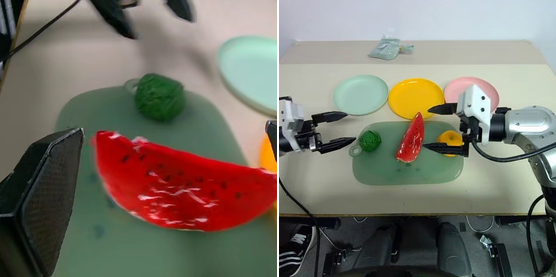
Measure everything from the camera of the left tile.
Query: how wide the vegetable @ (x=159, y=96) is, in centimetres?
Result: Best guess: 5.7 centimetres.
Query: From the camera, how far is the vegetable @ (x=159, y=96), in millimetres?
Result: Estimated at 287 millimetres.
